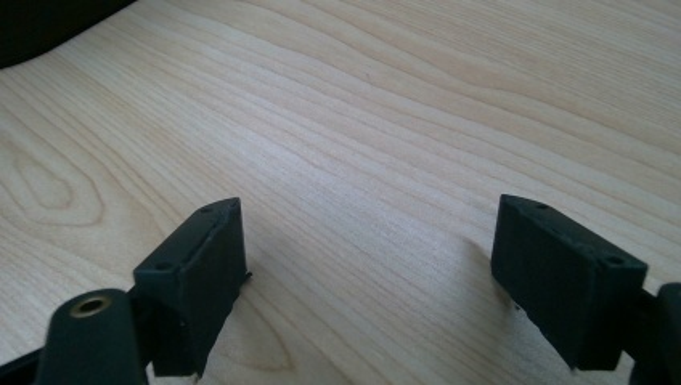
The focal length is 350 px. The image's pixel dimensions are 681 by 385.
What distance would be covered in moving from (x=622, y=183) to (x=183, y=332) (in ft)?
0.466

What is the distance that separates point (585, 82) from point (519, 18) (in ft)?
0.150

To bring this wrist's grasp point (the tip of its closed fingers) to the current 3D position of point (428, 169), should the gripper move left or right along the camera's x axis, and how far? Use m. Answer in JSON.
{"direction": "right", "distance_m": 0.022}

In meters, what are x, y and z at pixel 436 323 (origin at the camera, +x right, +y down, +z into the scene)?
(0.027, 0.037, 0.098)

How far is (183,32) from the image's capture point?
0.521 feet

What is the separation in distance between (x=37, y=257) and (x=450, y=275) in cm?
12.6

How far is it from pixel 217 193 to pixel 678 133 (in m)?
0.171

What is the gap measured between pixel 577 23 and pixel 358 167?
13.3 centimetres

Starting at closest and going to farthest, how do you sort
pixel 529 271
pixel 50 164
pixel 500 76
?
pixel 529 271, pixel 50 164, pixel 500 76

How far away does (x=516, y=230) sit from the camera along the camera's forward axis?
3.16 inches

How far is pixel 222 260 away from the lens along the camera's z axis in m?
0.075

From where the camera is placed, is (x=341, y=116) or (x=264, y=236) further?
(x=341, y=116)

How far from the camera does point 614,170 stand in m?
0.123

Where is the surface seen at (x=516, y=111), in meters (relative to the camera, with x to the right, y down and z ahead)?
(0.069, -0.032, 0.136)

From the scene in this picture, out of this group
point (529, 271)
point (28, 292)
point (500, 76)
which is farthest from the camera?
point (500, 76)

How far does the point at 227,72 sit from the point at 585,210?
0.472 ft

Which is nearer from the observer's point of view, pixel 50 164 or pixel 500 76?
pixel 50 164

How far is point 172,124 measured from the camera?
0.433 ft

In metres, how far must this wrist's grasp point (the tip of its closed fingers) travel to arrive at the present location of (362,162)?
0.021

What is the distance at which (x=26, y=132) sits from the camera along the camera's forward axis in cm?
13.0

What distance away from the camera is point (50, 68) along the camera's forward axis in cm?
14.7

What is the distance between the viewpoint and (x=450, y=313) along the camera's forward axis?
100mm

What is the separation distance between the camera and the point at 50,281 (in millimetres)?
103

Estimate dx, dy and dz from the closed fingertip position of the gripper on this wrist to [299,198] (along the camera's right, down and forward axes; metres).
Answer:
(-0.022, -0.005, 0.005)

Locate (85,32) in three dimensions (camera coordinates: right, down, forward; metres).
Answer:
(-0.116, -0.073, 0.158)

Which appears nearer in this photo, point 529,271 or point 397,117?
point 529,271

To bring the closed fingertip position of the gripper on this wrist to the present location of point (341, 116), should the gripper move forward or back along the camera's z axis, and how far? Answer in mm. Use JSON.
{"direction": "forward", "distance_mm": 22}
